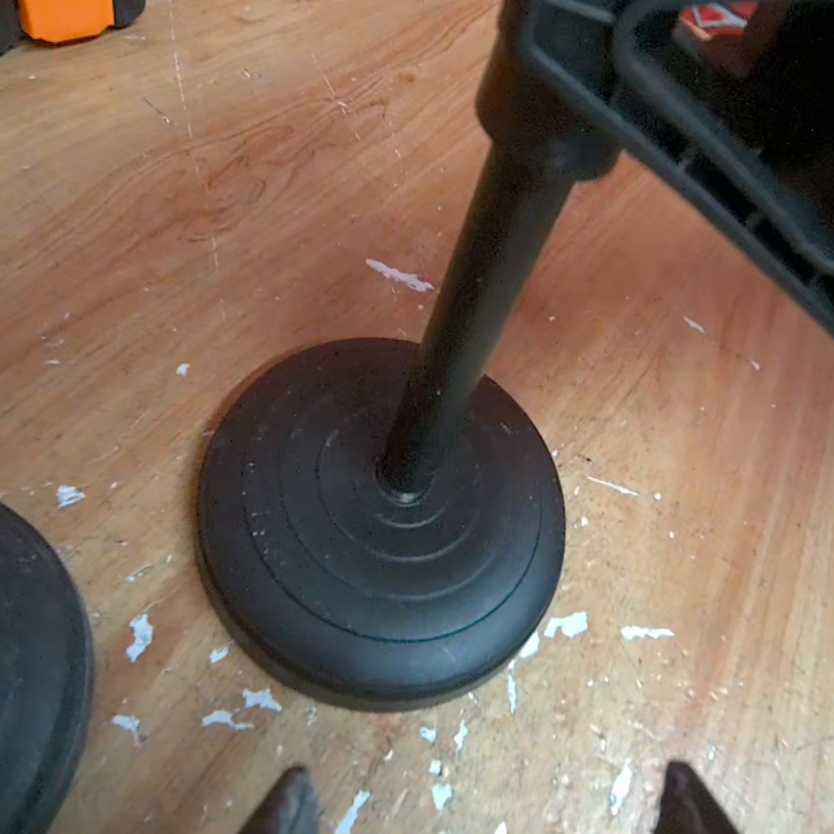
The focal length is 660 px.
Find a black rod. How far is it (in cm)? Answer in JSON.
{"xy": [516, 203], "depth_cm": 11.6}
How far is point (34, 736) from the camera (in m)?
0.142
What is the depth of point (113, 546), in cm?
18.3
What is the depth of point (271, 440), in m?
0.195
